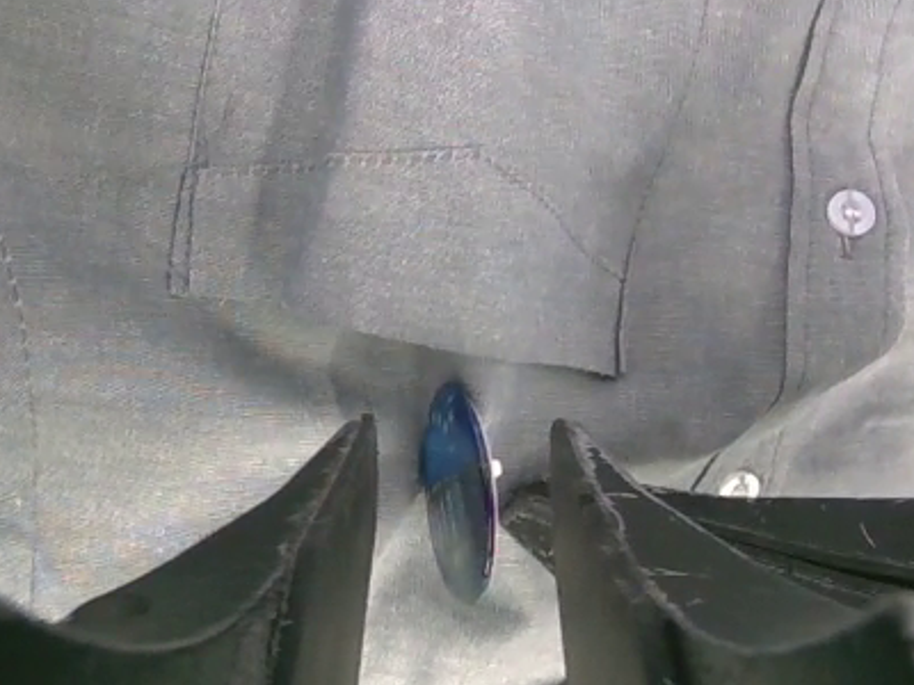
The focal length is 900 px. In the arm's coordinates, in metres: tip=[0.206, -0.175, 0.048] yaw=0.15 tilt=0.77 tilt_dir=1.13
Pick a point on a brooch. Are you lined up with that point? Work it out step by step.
Brooch: at (460, 487)
Going straight down, the gripper lands at: (383, 386)
Offset right in the picture ~ 0.009 m
Offset up in the picture ~ -0.016 m
Picture right, in the arm's axes = (cos(yaw), sin(yaw)) = (cos(0.15), sin(0.15)) = (0.989, 0.149)
Picture up, in the arm's axes = (-sin(yaw), cos(yaw)) = (-0.149, 0.989)
Move = offset right * picture right + offset up * picture up = 0.009 * (0.989, 0.149) + (-0.016) * (-0.149, 0.989) = (0.011, -0.014) m
Target = tip + move = (0.206, -0.175) + (0.011, -0.014) = (0.217, -0.189) m
Length of the move = sqrt(0.011**2 + (-0.014)**2) = 0.018 m
Lined up (within 0.02 m)? 0.018 < 0.02, so yes
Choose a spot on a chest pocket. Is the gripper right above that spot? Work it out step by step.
Chest pocket: at (421, 250)
Going straight down, the gripper lands at: (383, 386)
Offset right in the picture ~ 0.003 m
Offset up in the picture ~ 0.030 m
Picture right, in the arm's axes = (cos(yaw), sin(yaw)) = (cos(0.15), sin(0.15)) = (0.989, 0.149)
Picture up, in the arm's axes = (-sin(yaw), cos(yaw)) = (-0.149, 0.989)
Move = offset right * picture right + offset up * picture up = 0.003 * (0.989, 0.149) + 0.030 * (-0.149, 0.989) = (-0.002, 0.030) m
Target = tip + move = (0.206, -0.175) + (-0.002, 0.030) = (0.204, -0.145) m
Length of the move = sqrt((-0.002)**2 + 0.030**2) = 0.030 m
Lined up (within 0.02 m)? 0.030 >= 0.02, so no
